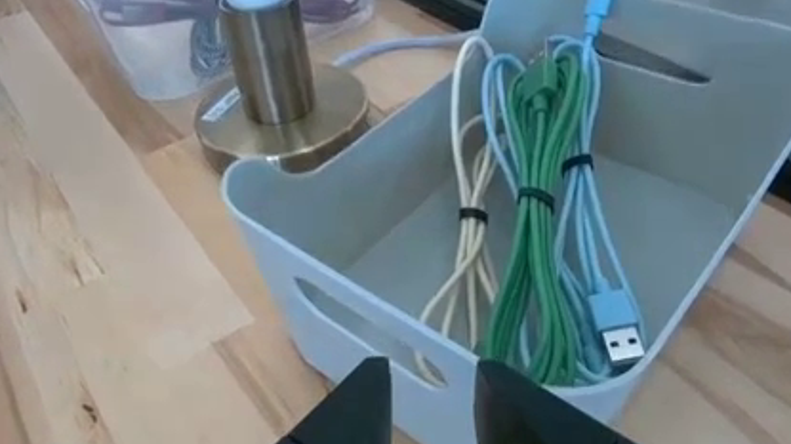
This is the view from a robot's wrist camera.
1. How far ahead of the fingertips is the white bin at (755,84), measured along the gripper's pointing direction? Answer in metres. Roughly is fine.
0.16
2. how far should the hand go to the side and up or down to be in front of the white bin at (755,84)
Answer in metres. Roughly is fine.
0.14 to the right / 0.04 up
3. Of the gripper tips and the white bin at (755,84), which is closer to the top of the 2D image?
the white bin at (755,84)
